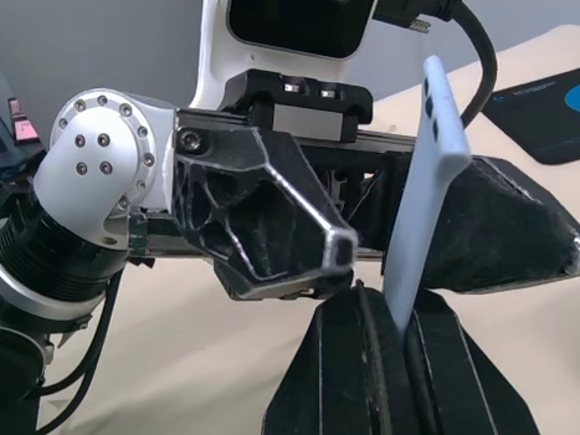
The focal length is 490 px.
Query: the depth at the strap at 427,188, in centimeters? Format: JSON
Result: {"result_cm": 6.5}
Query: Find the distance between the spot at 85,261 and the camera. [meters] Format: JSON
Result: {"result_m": 0.245}
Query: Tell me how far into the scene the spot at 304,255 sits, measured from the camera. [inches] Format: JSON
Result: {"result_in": 2.9}
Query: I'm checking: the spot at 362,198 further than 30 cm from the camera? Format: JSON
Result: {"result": false}
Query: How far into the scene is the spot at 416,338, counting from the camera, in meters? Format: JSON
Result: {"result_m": 0.068}
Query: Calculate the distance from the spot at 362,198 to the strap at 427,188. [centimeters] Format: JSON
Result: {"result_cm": 8.2}
